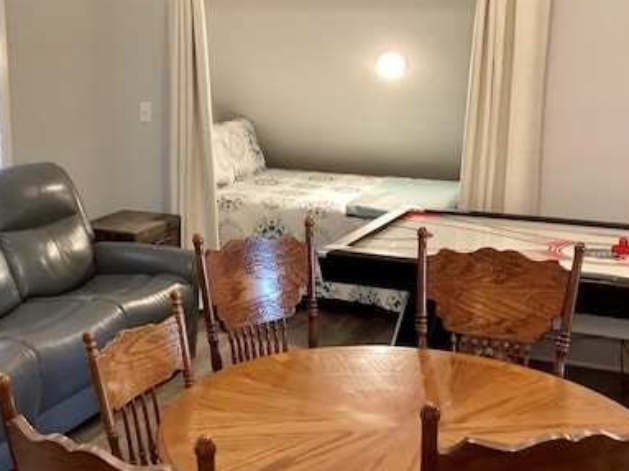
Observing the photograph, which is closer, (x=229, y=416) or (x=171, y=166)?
(x=229, y=416)

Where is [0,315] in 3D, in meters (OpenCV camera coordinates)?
(-1.28, 0.33, 3.62)

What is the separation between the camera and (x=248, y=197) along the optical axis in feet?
17.3

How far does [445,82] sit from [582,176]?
1781 mm

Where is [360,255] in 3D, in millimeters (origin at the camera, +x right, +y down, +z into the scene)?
(160, 69, 3192)

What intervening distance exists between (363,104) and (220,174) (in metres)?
1.19

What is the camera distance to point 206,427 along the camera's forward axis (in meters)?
1.95

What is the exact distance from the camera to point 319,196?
534 centimetres

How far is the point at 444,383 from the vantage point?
2246 millimetres

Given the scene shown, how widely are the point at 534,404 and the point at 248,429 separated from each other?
0.66 m

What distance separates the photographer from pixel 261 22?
6031mm

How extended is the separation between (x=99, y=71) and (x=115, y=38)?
9.0 inches

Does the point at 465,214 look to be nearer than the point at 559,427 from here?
No

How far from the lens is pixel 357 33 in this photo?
5931 millimetres

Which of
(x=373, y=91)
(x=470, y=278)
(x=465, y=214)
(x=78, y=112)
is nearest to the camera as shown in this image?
(x=470, y=278)

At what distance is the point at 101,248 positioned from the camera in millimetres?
4276

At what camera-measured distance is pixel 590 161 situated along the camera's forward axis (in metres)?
4.34

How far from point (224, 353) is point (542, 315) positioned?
7.15ft

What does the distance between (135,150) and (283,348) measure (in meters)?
2.67

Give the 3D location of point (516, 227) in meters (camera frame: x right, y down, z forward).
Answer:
(0.85, -0.04, 3.89)

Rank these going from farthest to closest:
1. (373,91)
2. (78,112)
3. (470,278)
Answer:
(373,91) → (78,112) → (470,278)

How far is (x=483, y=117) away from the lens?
4333 millimetres

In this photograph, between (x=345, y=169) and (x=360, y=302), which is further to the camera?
(x=345, y=169)
